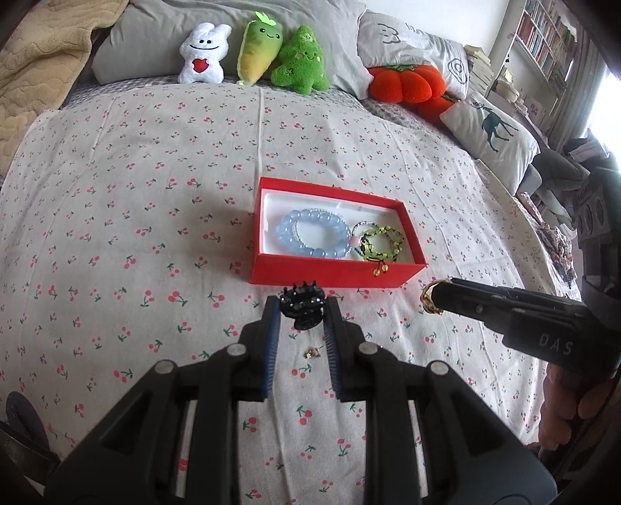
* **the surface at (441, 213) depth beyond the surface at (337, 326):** 0.304 m
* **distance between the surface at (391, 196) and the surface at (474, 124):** 0.637 m
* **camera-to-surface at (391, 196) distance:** 0.375 m
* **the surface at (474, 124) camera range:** 0.610 m
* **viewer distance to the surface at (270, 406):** 0.161 m
